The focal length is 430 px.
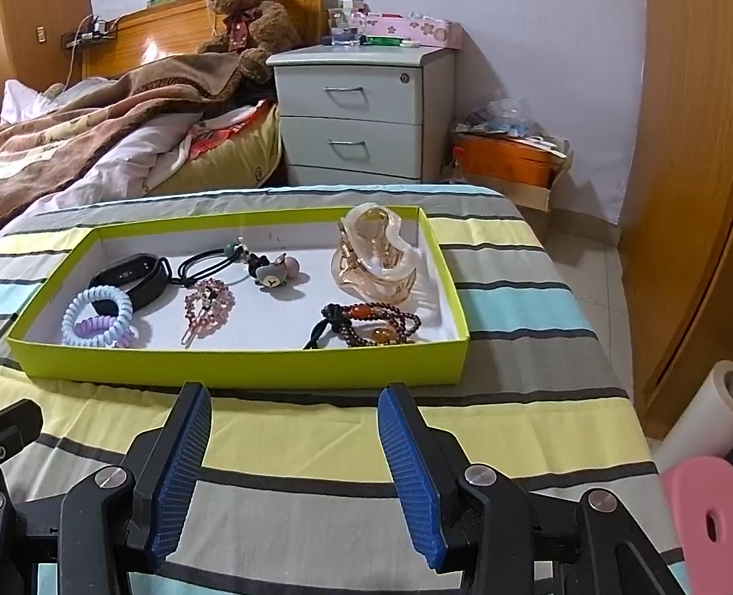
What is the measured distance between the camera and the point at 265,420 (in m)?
0.210

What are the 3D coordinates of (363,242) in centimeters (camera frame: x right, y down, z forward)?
(-0.2, -3.5, 27.4)

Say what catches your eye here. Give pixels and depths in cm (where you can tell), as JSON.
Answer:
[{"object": "pink beaded clip", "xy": [207, 306], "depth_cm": 27.1}, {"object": "pink stool", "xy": [713, 529]}, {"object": "lime-green tray", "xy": [239, 366], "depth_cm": 21.0}, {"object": "beaded bracelet", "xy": [367, 323]}, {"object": "wooden wardrobe", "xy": [713, 132]}]

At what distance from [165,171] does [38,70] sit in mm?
1600

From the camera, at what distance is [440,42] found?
1056 millimetres

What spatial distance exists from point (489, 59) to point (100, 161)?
45.42 inches

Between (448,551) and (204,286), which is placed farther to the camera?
(204,286)

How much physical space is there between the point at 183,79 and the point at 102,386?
3.577ft

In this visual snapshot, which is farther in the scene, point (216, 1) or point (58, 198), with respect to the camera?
point (216, 1)

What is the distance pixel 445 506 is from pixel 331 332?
192 mm

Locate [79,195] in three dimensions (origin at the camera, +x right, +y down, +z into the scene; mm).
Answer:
(-487, -178, 605)

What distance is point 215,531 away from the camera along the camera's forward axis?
0.524ft

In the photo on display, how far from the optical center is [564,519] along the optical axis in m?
0.072

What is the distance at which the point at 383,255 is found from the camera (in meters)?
0.273

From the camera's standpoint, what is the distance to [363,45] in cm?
107.2

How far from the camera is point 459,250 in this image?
0.341m

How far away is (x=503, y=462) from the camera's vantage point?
191 mm

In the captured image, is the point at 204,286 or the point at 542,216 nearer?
the point at 204,286
